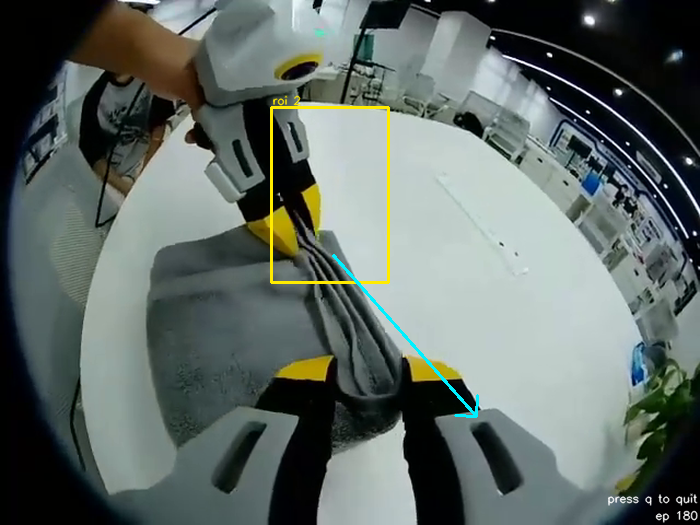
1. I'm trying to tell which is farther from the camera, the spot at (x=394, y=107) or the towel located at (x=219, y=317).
the spot at (x=394, y=107)
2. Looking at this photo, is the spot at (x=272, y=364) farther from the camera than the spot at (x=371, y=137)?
no
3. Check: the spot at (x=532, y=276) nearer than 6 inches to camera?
no
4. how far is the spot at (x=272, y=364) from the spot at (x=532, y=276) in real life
14.3 inches
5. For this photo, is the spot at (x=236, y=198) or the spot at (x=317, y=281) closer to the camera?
the spot at (x=236, y=198)
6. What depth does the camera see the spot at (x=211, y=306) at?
5.2 inches
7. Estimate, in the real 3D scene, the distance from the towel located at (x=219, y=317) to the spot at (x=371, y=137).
19.2 inches
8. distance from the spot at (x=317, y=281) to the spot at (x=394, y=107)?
118.3 inches
